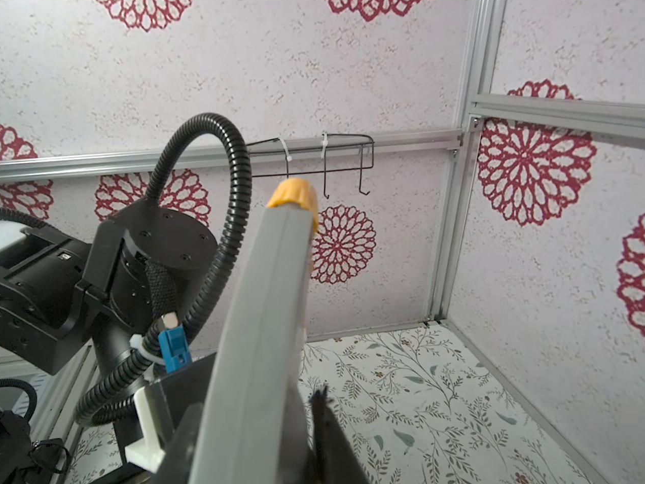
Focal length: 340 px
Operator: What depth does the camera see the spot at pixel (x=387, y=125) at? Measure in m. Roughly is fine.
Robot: Close to 0.66 meters.
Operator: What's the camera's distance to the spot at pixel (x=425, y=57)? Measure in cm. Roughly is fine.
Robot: It's about 63 centimeters away.
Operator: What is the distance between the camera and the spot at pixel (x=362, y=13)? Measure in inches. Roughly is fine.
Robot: The spot at pixel (x=362, y=13) sits about 23 inches away.
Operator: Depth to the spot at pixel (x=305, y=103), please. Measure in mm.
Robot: The spot at pixel (x=305, y=103) sits about 600 millimeters away.
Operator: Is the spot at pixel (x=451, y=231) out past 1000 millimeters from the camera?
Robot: No
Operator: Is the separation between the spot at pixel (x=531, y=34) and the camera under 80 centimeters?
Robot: Yes
